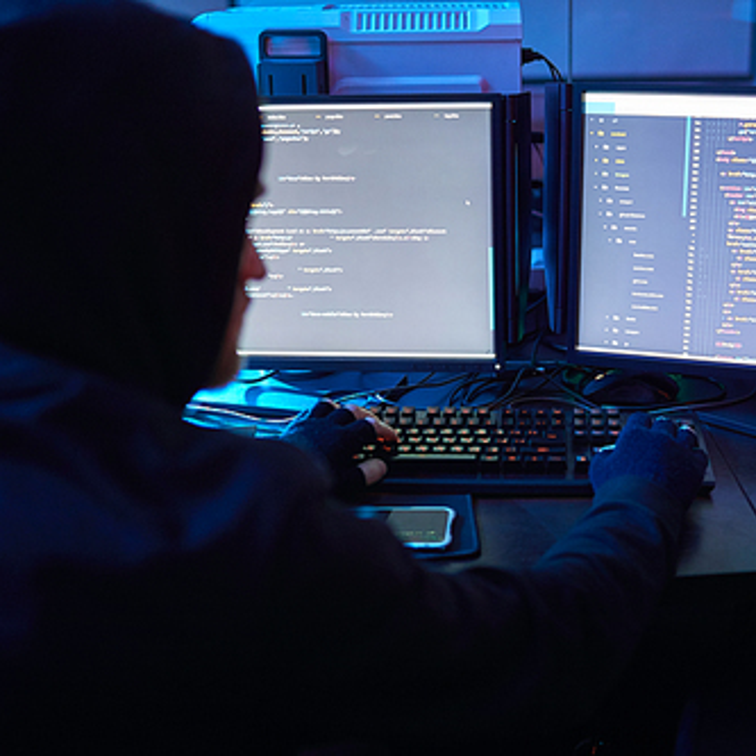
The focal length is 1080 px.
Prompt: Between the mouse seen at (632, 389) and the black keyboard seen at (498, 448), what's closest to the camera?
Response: The closer one is the black keyboard.

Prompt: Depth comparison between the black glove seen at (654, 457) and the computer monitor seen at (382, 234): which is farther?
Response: Farther: the computer monitor

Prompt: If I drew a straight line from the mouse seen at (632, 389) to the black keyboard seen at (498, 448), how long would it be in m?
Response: I'd say 0.3 meters.

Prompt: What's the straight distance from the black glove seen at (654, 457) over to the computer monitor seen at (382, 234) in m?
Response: 0.4 meters or so.

